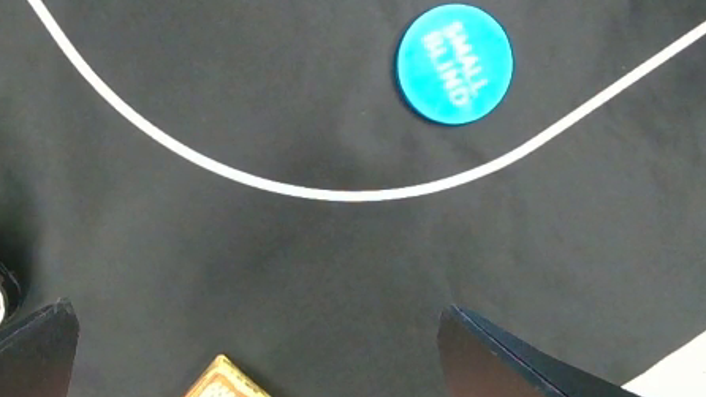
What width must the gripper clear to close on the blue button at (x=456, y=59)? 5 centimeters, roughly.
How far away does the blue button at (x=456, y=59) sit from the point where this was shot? 26 centimeters, roughly.
